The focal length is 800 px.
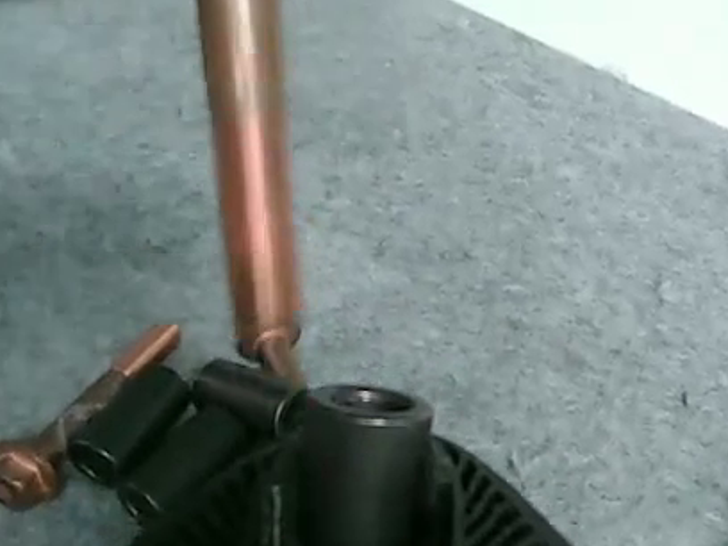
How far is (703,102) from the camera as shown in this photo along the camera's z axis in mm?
437

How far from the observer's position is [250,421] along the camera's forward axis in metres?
0.23

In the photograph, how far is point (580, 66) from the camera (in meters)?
0.46

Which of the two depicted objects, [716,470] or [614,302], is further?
[614,302]

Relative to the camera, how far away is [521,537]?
0.328 ft

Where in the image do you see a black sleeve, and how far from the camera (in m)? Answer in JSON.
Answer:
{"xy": [352, 507], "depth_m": 0.113}

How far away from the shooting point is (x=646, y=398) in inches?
10.77

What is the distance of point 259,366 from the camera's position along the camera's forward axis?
257 millimetres

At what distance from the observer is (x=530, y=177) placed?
368 millimetres

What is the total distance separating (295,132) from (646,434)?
19.8 cm

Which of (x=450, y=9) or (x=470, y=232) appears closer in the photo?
(x=470, y=232)

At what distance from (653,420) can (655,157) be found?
6.92 inches

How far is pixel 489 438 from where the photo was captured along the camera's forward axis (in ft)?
0.82

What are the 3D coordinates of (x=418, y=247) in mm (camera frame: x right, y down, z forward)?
(22, -10, 317)

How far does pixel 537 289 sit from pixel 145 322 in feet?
0.48

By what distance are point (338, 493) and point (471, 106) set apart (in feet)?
1.06

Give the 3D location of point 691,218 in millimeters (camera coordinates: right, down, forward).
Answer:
(149, -25, 363)

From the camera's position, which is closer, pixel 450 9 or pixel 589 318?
pixel 589 318
